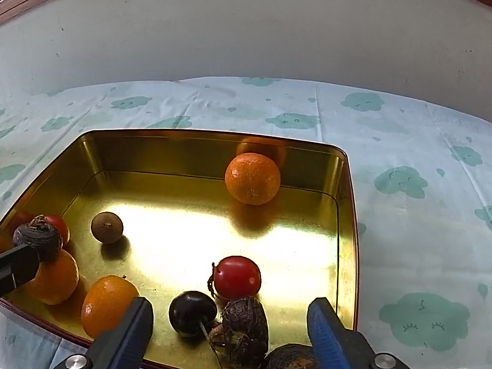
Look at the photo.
Compared with the dark wrinkled fruit at (240, 335), which side is the small brown round fruit at (105, 225) on in the image, left or right?
left
At a 60 mm opening, is the dark wrinkled fruit at (240, 335) narrow enough for the gripper fingers? (Y/N)
Y
The dark wrinkled fruit at (240, 335) remains still. In the picture, must the small brown round fruit at (105, 225) travel down or up to get to it?
down
Does the dark wrinkled fruit at (240, 335) have to move farther from or closer to the camera to get to the small brown round fruit at (105, 225)?
farther
